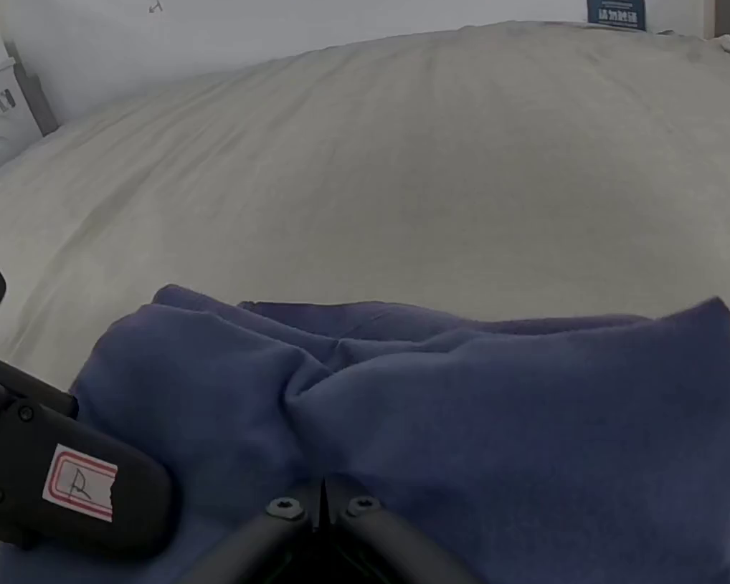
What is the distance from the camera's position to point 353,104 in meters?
0.403

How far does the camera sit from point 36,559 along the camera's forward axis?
8.5 cm

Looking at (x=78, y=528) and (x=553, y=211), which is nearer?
(x=78, y=528)

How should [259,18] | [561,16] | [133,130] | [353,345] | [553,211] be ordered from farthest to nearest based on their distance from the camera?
[259,18]
[561,16]
[133,130]
[553,211]
[353,345]

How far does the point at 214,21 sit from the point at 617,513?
130.0 centimetres

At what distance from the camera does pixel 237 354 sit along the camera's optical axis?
13.3 cm

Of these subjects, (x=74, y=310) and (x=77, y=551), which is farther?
(x=74, y=310)

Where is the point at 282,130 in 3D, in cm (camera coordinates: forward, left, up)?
(37.6, 7.9, 15.9)

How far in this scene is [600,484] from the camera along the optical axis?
0.322ft

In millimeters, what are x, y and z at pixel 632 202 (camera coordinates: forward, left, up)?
(210, -162, 54)

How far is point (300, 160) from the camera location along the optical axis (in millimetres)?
312

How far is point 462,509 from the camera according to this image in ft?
0.335

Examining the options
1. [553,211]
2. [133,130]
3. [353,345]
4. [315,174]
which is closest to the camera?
[353,345]

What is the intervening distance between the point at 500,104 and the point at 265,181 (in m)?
0.227

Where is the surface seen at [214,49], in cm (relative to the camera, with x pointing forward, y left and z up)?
(100.8, 42.8, 72.0)

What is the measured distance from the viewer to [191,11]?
930 mm

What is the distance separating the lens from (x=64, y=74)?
1.063m

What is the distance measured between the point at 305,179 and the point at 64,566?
0.266 meters

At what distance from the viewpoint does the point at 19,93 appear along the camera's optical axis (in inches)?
38.05

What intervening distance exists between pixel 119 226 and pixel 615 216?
1.156 ft

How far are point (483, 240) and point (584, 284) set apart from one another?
5.6 cm

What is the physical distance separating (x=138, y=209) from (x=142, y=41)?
1.112 meters

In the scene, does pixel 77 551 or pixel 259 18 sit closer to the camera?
pixel 77 551
